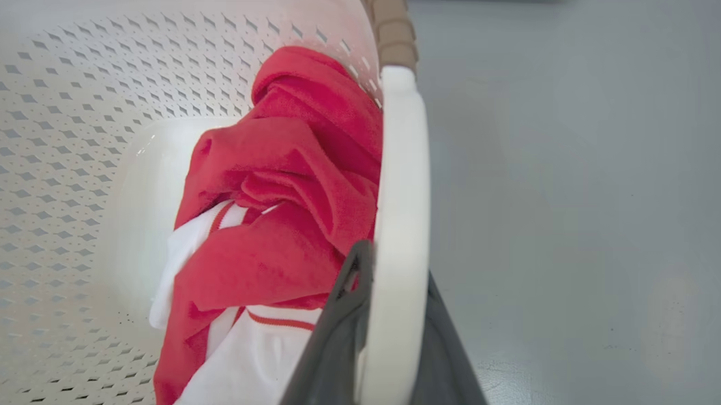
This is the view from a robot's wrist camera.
Find the distance between pixel (459, 179) and the camera.
Answer:
291 millimeters.
Checking: how far is pixel (123, 125) from my camera right now?
Answer:
Its depth is about 268 millimeters.
Tell me the distance between the camera and pixel (535, 91).
Answer:
Roughly 281 millimeters from the viewpoint.
From this vantage point, how far off is pixel (477, 183)?
Answer:
Estimated at 288 millimeters.
How far back from the lens is pixel (514, 63)?
Answer:
That's 286 millimeters.
